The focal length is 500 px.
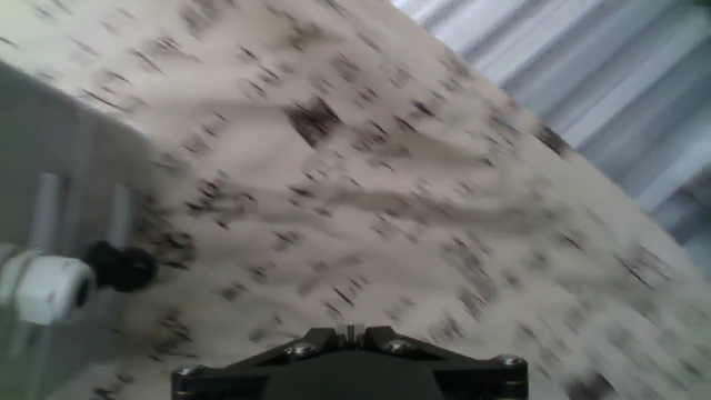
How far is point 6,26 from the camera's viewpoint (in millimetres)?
282
